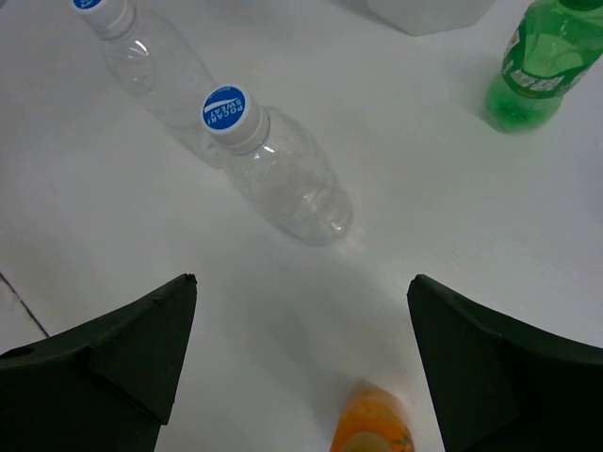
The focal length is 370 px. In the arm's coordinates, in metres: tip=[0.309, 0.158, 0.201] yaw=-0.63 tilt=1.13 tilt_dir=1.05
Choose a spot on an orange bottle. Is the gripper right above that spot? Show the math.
Orange bottle: pixel (372, 431)
Spot straight below the gripper: (357, 311)
Gap right in the image ~ 0.015 m
Gap up in the image ~ -0.084 m
Image right, in the arm's axes = (cos(yaw), sin(yaw)) = (cos(-0.63), sin(-0.63)) = (0.808, -0.589)
Image up, in the arm's axes = (-sin(yaw), cos(yaw)) = (0.589, 0.808)
Move = gap right * image right + gap up * image up = 0.015 * (0.808, -0.589) + (-0.084) * (0.589, 0.808) = (-0.037, -0.077) m
Target = tip + move = (0.309, 0.158) + (-0.037, -0.077) = (0.272, 0.081) m
Distance to move = sqrt((-0.037)**2 + (-0.077)**2) = 0.085 m
Lined up (within 0.02 m)? 0.085 >= 0.02, so no
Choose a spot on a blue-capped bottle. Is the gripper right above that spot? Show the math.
Blue-capped bottle: pixel (278, 174)
Spot straight below the gripper: (357, 311)
Gap right in the image ~ -0.029 m
Gap up in the image ~ 0.075 m
Image right, in the arm's axes = (cos(yaw), sin(yaw)) = (cos(-0.63), sin(-0.63)) = (0.808, -0.589)
Image up, in the arm's axes = (-sin(yaw), cos(yaw)) = (0.589, 0.808)
Move = gap right * image right + gap up * image up = -0.029 * (0.808, -0.589) + 0.075 * (0.589, 0.808) = (0.021, 0.078) m
Target = tip + move = (0.309, 0.158) + (0.021, 0.078) = (0.330, 0.236) m
Distance to move = sqrt(0.021**2 + 0.078**2) = 0.081 m
Lined up (within 0.02 m)? 0.081 >= 0.02, so no
